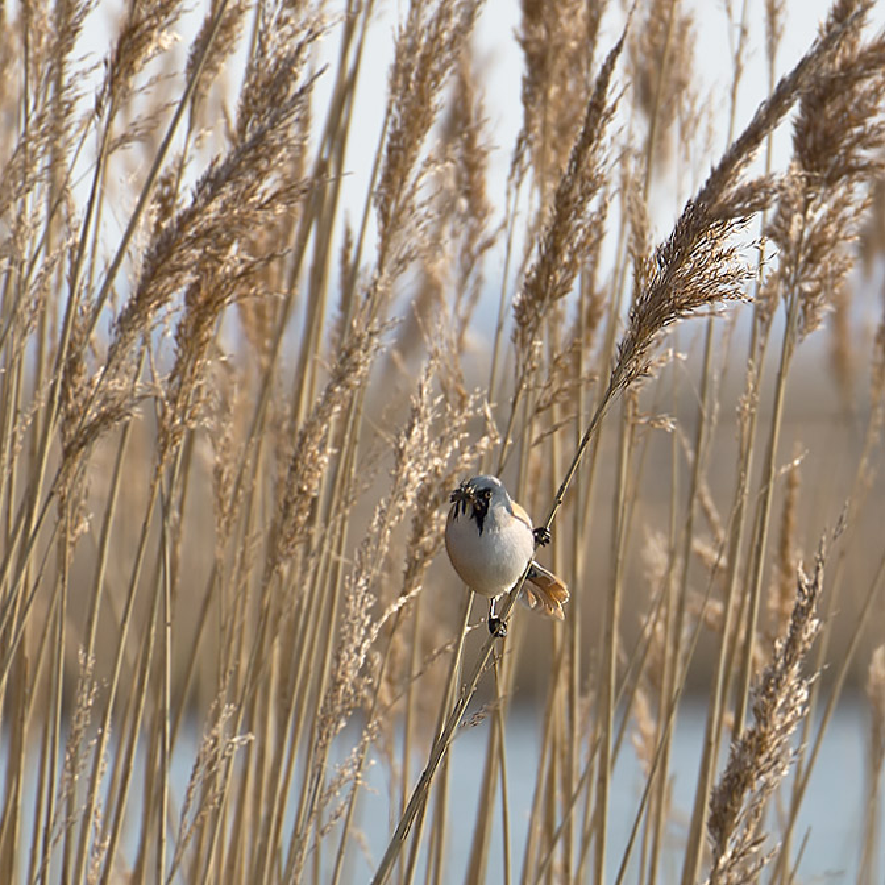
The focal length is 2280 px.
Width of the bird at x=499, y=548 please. Around 5.0 centimeters across.
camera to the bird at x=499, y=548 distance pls Somewhere near 114.2 centimeters.
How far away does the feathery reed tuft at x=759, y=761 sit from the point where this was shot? I'd estimate 110.3 centimeters.
